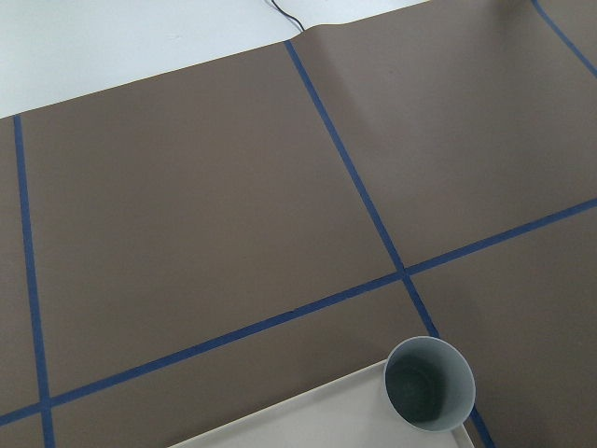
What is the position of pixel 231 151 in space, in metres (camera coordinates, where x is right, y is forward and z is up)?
(-0.088, 0.570, 0.098)

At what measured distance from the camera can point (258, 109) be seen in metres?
0.60

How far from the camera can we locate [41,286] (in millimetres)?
493

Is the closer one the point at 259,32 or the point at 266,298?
the point at 266,298

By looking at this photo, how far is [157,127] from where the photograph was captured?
58.9cm

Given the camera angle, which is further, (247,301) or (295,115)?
(295,115)

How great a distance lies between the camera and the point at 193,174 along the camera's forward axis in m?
0.56

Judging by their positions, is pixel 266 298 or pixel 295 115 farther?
pixel 295 115

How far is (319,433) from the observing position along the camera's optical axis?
1.383 ft

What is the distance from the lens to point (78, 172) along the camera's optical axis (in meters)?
0.56

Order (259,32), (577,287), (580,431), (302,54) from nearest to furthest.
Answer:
(580,431) → (577,287) → (302,54) → (259,32)

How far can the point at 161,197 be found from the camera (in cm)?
54.2

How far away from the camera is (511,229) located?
51.7 centimetres

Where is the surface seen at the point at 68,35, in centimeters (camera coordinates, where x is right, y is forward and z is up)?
(-43.4, 81.4, 35.9)

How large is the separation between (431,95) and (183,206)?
37.1 cm

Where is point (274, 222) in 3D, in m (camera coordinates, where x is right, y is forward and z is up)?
(-0.029, 0.524, 0.005)

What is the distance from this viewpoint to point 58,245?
51.4 centimetres

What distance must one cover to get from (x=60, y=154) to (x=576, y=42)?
760 mm

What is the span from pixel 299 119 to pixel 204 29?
0.37 meters

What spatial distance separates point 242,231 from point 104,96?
295 millimetres

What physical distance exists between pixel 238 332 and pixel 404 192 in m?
0.26

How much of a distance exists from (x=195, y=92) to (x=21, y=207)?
0.27 m

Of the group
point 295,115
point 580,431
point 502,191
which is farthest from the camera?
point 295,115
